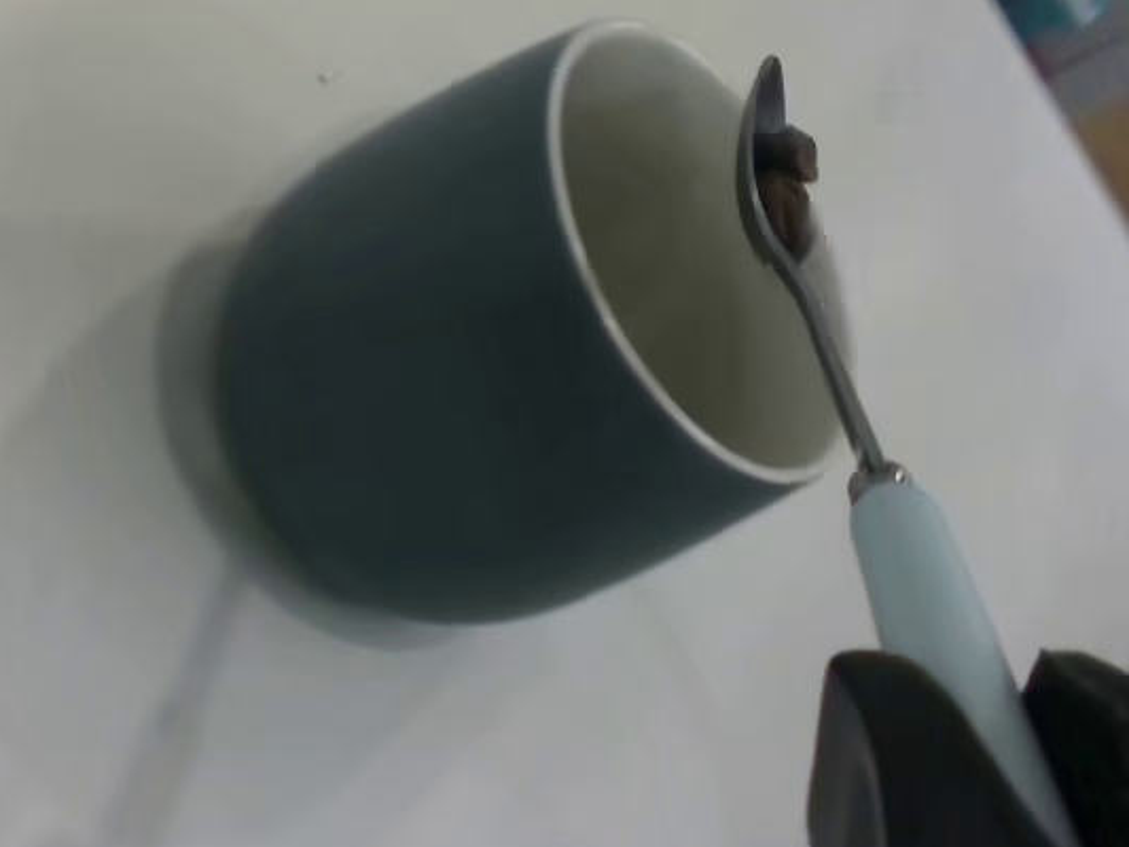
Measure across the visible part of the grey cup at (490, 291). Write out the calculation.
Actual span ~ 8.3 cm
Edges: (406, 112), (624, 576)
Apparent span = sqrt((624 - 406)**2 + (576 - 112)**2) = 513 px
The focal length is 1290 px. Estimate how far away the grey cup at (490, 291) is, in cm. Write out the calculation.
Depth = focal length * actual span / apparent span = 1290 * 8.3 / 513 = 20.9 cm
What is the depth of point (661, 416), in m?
0.176
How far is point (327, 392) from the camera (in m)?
0.204
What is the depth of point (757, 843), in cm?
30.3
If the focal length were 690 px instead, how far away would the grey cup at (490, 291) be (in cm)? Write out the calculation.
Depth = focal length * actual span / apparent span = 690 * 8.3 / 513 = 11.2 cm
